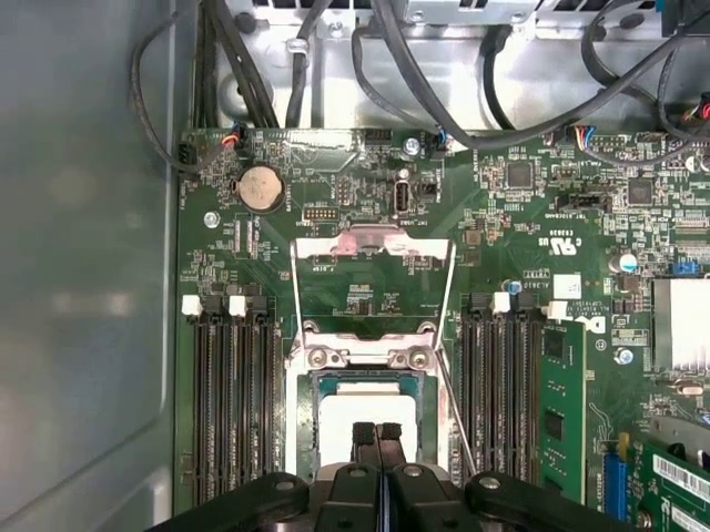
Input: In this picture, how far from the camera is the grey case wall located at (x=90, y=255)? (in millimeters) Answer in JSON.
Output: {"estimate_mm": 144}
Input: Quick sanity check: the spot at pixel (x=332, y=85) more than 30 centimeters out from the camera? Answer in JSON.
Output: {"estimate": false}
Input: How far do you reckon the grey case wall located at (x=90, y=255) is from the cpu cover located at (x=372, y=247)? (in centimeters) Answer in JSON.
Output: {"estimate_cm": 11.3}
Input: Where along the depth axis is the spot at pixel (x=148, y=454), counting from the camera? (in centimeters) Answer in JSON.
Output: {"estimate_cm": 18.4}
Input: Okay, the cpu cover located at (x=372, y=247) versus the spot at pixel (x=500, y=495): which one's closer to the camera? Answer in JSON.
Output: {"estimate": "spot at pixel (x=500, y=495)"}
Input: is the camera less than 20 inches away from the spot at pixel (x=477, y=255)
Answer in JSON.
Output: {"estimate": true}
